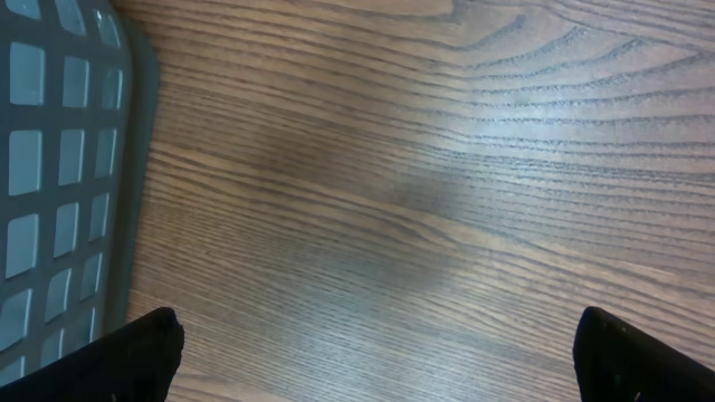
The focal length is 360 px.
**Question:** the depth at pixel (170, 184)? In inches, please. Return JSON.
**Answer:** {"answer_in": 10}

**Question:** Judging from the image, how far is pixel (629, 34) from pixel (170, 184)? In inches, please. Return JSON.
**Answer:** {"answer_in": 11}

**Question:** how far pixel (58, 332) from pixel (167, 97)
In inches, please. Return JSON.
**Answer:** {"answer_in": 6}

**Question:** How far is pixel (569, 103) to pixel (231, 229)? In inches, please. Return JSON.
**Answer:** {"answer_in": 9}

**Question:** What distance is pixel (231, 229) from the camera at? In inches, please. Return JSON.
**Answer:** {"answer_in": 10}

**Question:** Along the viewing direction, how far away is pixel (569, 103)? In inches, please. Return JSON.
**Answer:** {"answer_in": 8}

